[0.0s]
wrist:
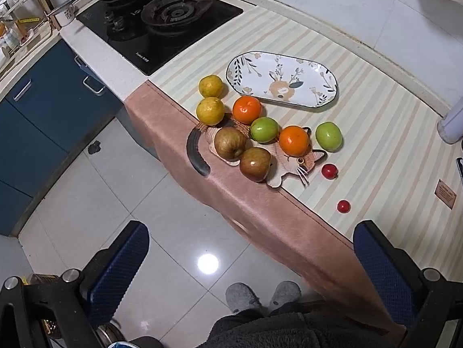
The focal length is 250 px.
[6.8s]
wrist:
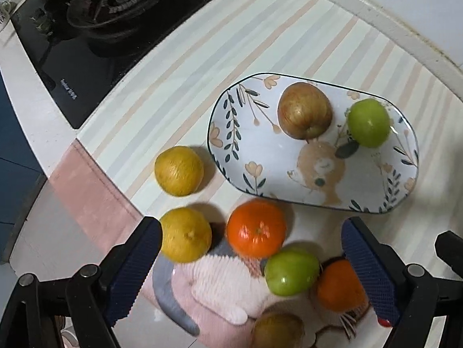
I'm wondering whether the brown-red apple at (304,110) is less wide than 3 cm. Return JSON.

{"answer": false}

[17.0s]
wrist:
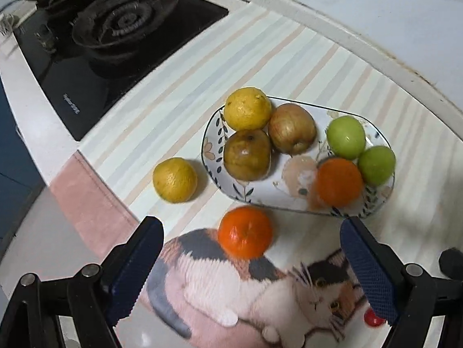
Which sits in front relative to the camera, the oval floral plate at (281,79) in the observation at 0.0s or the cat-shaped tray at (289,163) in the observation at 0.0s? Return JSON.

{"answer": "cat-shaped tray"}

